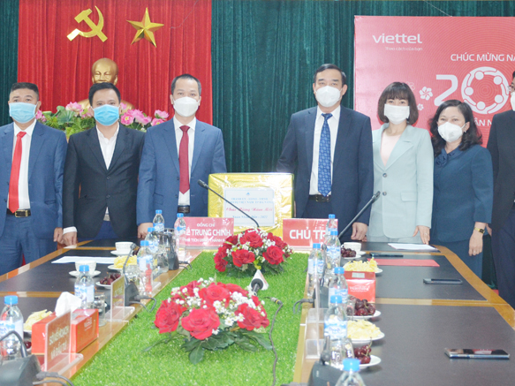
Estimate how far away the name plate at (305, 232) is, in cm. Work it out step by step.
Endpoints: (282, 233), (325, 233)
Actual size: about 22.5 cm
Size in pixels = 325 - 282 = 43 px
Focal length: about 590 px
Distance = focal length * actual size / size in pixels = 590 * 22.5 / 43 = 308.7 cm
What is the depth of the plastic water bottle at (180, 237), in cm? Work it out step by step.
Endpoints: (180, 212), (180, 261)
Actual size: about 24.8 cm
Size in pixels = 261 - 212 = 49 px
Distance = focal length * actual size / size in pixels = 590 * 24.8 / 49 = 298.6 cm
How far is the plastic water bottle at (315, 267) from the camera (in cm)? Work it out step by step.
Endpoints: (318, 243), (313, 299)
Actual size: about 21.0 cm
Size in pixels = sqrt((318 - 313)^2 + (299 - 243)^2) = 56 px
Distance = focal length * actual size / size in pixels = 590 * 21.0 / 56 = 221.2 cm
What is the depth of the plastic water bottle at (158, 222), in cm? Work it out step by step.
Endpoints: (157, 209), (158, 235)
Actual size: about 13.2 cm
Size in pixels = sqrt((158 - 157)^2 + (235 - 209)^2) = 26 px
Distance = focal length * actual size / size in pixels = 590 * 13.2 / 26 = 299.5 cm
